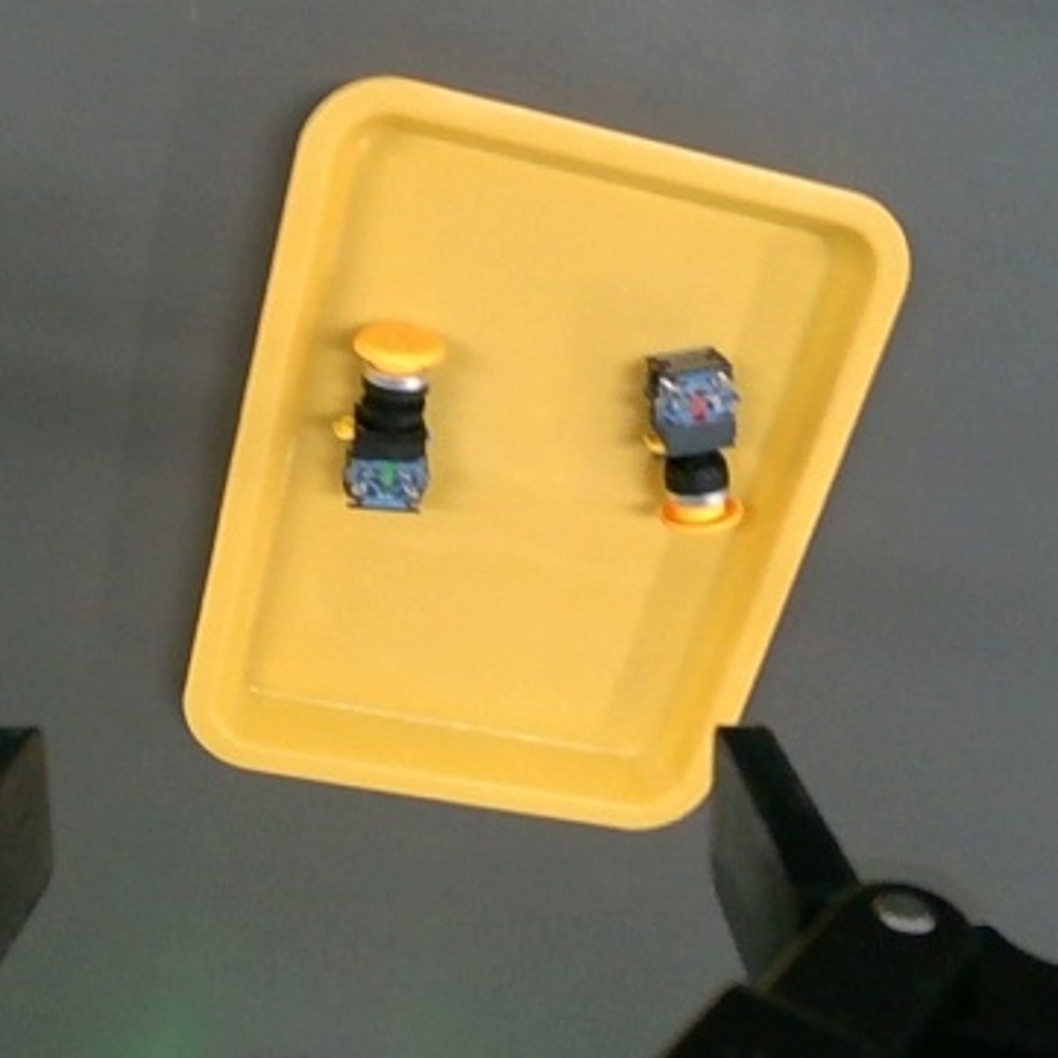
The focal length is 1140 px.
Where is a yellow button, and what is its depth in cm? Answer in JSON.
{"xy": [397, 347], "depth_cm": 48.2}
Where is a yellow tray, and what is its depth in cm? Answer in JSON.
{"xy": [526, 649], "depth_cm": 56.4}
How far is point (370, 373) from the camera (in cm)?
48.3
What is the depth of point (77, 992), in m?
0.620
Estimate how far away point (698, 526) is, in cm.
50.8
